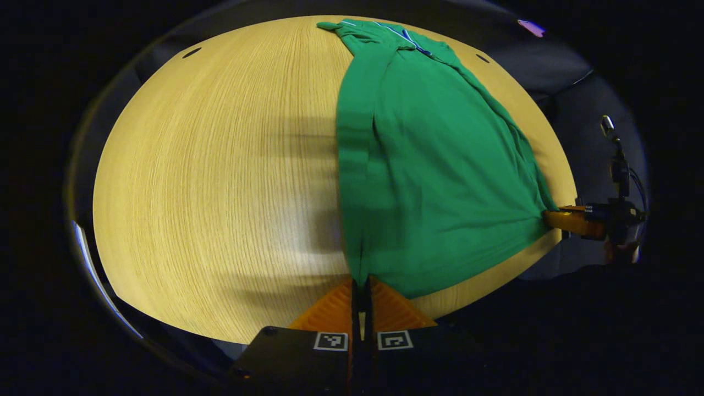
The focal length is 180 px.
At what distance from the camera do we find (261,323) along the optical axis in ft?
0.361

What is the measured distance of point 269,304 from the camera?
0.384ft

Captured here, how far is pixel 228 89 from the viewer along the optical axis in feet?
0.454

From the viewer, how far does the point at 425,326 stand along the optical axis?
6.8 centimetres

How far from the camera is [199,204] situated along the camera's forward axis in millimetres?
117

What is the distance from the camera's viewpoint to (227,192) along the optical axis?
126mm

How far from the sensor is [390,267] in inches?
5.70
